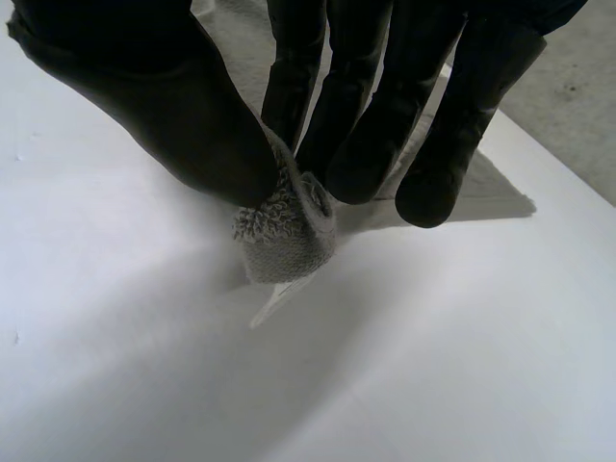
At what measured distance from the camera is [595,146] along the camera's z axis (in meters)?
0.52

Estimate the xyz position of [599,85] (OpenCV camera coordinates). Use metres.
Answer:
(0.390, -0.189, 0.498)

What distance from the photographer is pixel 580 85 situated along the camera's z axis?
0.51 m

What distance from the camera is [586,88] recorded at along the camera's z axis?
20.02 inches

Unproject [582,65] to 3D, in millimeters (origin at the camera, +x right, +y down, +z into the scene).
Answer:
(374, -218, 504)

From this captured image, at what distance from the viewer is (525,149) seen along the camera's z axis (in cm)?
51.8

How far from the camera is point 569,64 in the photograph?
1.686 feet

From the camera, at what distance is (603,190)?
52.7cm

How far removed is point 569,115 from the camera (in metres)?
0.53

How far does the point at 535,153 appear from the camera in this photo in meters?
0.52

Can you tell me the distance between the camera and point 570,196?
1.548ft
